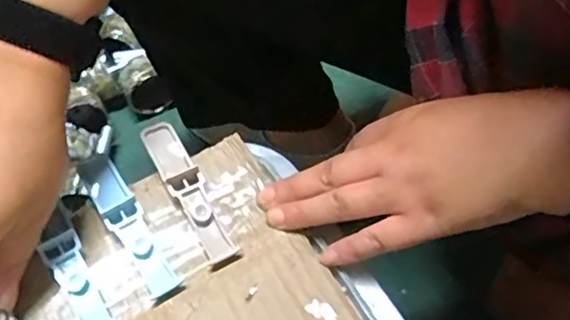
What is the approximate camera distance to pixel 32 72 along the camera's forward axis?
0.887 feet

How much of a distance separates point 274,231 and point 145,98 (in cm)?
43.1

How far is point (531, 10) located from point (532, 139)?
10.3cm

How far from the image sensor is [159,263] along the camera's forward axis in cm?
31.9

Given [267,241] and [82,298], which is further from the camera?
[267,241]

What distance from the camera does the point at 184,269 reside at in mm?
324

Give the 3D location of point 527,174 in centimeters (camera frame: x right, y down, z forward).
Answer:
(11.1, 0.7, 26.0)

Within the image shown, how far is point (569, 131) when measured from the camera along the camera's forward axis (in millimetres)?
249

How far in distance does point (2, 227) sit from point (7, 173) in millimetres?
25

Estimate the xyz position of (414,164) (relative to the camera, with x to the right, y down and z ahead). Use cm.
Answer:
(6.7, 0.2, 29.4)

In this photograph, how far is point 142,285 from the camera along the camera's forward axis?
0.310 meters

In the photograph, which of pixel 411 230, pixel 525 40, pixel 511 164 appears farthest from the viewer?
pixel 525 40

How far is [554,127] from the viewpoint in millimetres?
253

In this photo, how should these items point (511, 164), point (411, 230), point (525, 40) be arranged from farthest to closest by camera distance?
1. point (525, 40)
2. point (411, 230)
3. point (511, 164)

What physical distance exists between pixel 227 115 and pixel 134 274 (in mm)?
321

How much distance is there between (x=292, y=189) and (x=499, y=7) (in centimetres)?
16.7

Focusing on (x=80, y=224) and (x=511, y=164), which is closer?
(x=511, y=164)

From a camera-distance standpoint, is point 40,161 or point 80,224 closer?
point 40,161

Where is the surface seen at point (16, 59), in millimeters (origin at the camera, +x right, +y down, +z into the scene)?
(-127, -48, 269)

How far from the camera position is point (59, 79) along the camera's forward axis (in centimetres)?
27.8

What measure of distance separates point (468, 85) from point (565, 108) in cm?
11.0

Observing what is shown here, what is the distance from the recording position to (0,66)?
26.8 centimetres

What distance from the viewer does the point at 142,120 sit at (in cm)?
72.6
